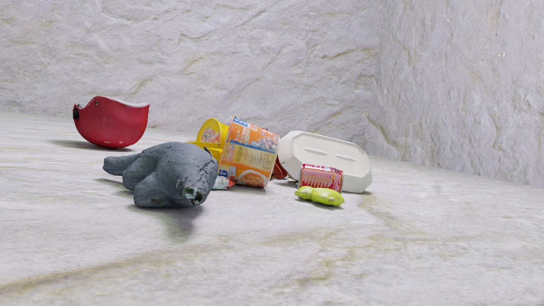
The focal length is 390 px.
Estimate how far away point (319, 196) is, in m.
0.757
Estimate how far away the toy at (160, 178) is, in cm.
60.8
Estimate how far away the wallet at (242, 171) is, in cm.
98.2
